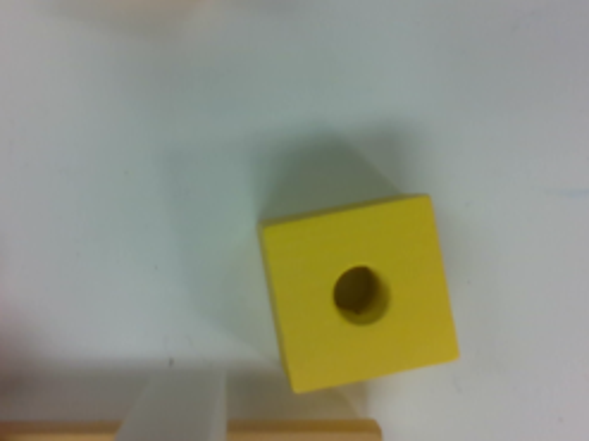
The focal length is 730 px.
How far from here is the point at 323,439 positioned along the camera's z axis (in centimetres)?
22.3

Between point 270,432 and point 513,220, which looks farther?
point 513,220

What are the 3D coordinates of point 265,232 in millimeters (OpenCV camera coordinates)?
(-8, 3, 209)

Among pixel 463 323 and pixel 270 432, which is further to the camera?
pixel 463 323

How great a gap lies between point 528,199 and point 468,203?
2.0 cm

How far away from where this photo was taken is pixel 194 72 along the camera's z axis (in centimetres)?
23.4

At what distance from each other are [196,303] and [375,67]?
0.097 m

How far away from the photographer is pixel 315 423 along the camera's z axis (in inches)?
9.15

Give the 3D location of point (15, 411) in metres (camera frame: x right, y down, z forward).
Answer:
(-0.089, 0.061, 0.233)

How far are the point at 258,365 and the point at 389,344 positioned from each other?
48mm

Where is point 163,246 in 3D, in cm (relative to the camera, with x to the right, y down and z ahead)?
(-4.2, 0.9, 23.5)

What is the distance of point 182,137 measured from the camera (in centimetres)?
23.4

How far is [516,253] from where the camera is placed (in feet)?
0.811

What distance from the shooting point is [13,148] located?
0.229 m

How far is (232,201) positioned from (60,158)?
5.6 cm

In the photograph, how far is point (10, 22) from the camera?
22.7 centimetres

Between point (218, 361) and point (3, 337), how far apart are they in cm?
6.9

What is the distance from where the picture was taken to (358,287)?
0.237 meters

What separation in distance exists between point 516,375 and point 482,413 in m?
0.017

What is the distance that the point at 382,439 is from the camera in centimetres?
22.4
